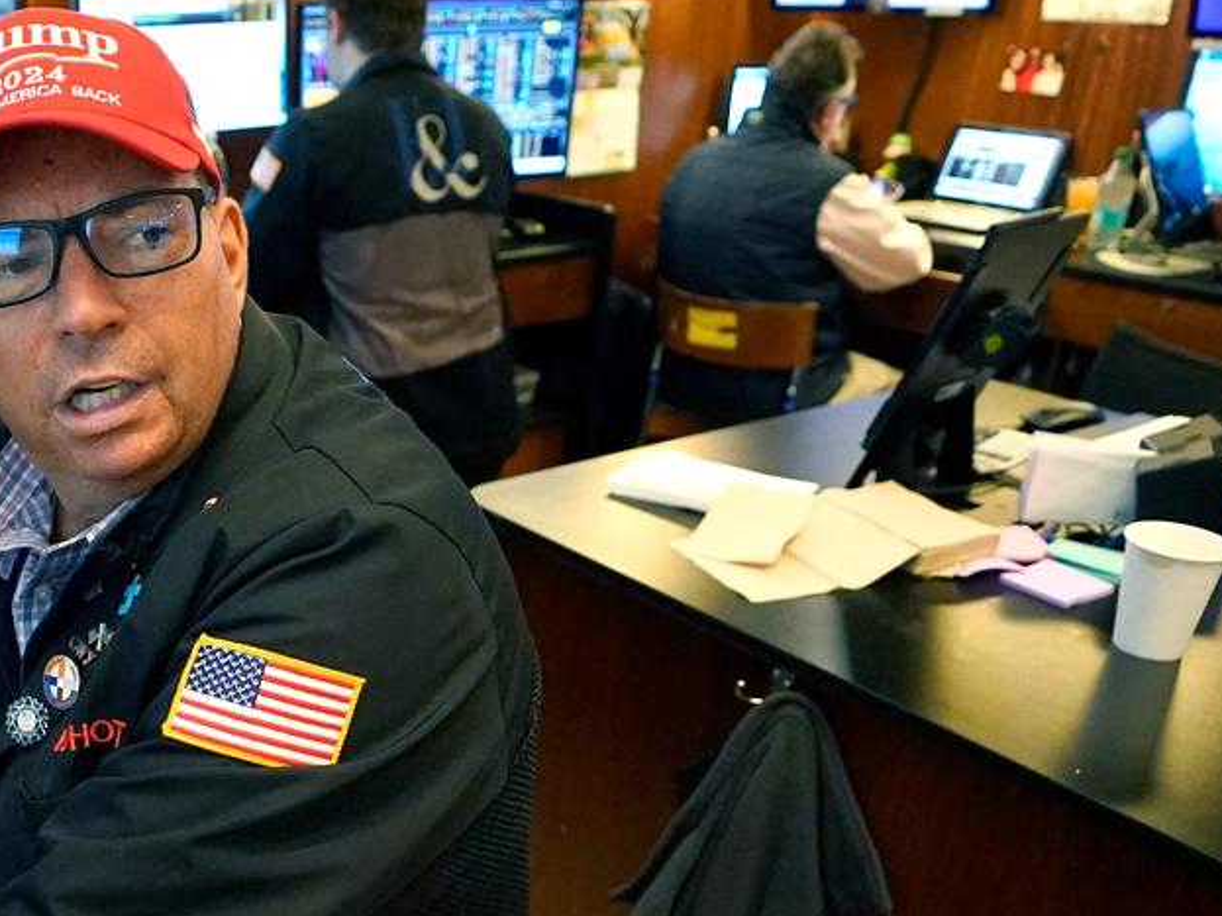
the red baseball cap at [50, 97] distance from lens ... 3.1ft
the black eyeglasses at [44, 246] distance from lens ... 3.2ft
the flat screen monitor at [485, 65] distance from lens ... 10.5ft
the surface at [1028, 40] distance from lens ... 10.7ft
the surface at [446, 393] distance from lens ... 8.3ft
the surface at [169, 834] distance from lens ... 2.9ft
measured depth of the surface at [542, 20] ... 10.6ft
